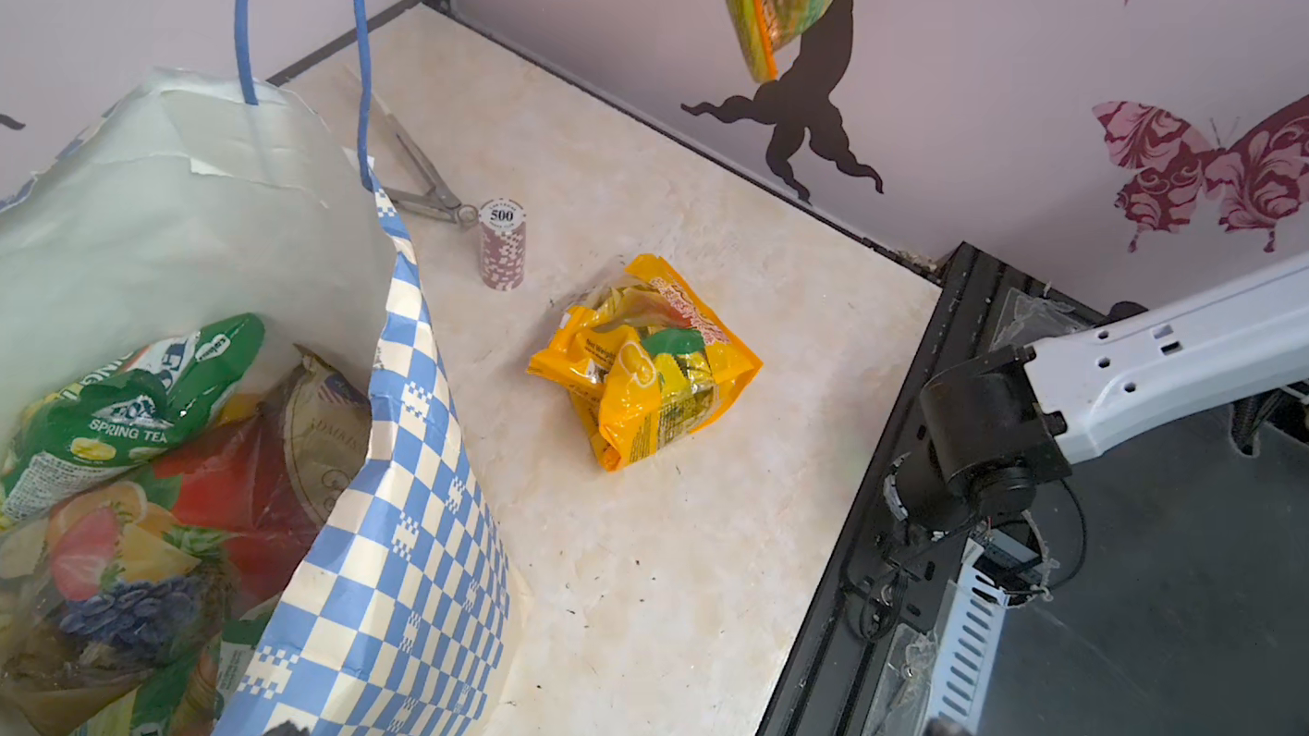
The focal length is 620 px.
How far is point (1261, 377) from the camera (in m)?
0.33
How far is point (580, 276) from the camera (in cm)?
59.3
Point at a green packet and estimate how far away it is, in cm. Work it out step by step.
Pixel: (144, 401)
Edges: (94, 371), (140, 464)
Apparent span = sqrt((140 - 94)^2 + (464 - 371)^2) = 104 px
True span: about 5.1 cm
Depth = focal length * true span / apparent span = 620 * 5.1 / 104 = 30.4 cm
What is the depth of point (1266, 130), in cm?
49.9
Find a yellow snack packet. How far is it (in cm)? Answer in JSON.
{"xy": [637, 328], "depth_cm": 45.1}
